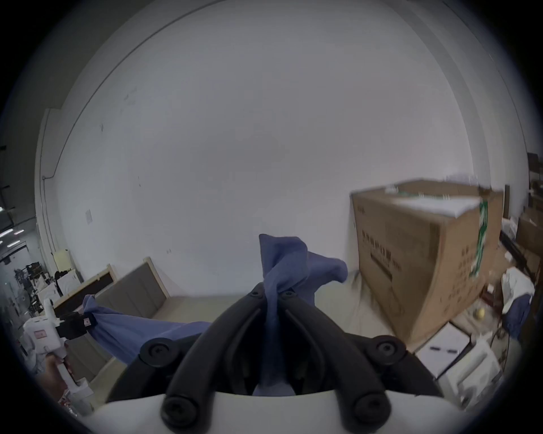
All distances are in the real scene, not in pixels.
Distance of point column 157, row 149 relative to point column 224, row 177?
0.575 metres
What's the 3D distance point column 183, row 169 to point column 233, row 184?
0.354 metres
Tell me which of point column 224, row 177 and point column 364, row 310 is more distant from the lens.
point column 224, row 177
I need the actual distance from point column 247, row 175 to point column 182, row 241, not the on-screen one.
0.637 metres
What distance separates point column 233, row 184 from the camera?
0.869 metres
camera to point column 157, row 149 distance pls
0.863 metres
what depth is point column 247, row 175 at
0.849 metres
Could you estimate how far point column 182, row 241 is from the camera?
0.996 metres
